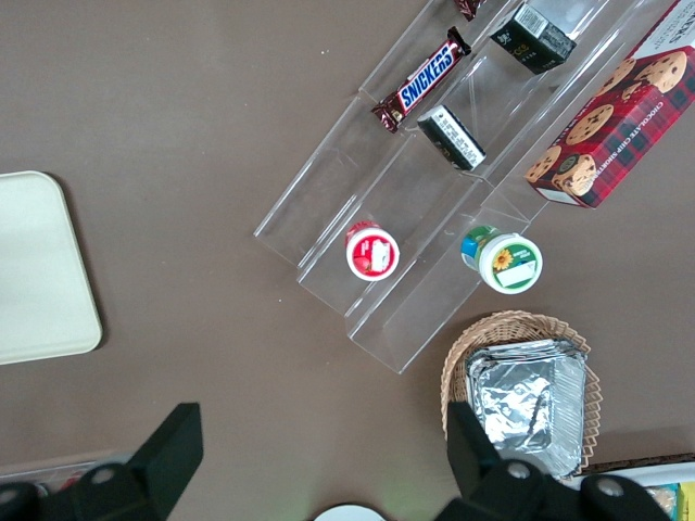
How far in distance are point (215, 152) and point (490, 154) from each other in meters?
0.361

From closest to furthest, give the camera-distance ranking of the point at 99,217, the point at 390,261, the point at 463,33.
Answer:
the point at 390,261 → the point at 463,33 → the point at 99,217

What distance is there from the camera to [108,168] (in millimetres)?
566

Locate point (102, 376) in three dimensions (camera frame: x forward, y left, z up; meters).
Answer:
(0.632, 0.366, -0.173)

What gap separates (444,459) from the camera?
2.289ft

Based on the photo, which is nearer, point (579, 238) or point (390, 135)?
point (390, 135)

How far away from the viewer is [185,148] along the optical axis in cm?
56.5

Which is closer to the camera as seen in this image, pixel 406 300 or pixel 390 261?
pixel 390 261

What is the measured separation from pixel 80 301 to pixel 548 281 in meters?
0.663

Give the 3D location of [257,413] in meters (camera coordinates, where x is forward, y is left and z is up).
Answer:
(0.656, 0.146, -0.237)

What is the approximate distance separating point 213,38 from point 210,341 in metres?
0.406

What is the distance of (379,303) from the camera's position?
512 mm

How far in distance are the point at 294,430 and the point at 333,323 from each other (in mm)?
183

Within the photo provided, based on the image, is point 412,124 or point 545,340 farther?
point 545,340

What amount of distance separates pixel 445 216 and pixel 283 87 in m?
0.271

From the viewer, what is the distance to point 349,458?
0.682 metres

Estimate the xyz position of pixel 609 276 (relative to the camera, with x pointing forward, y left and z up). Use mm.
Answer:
(642, -379, -28)

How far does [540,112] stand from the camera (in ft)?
1.673

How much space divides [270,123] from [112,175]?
0.219 metres

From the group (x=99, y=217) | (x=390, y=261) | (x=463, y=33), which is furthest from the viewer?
(x=99, y=217)

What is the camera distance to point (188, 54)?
21.30 inches

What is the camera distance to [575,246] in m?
0.627

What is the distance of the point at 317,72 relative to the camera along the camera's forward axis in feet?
1.818
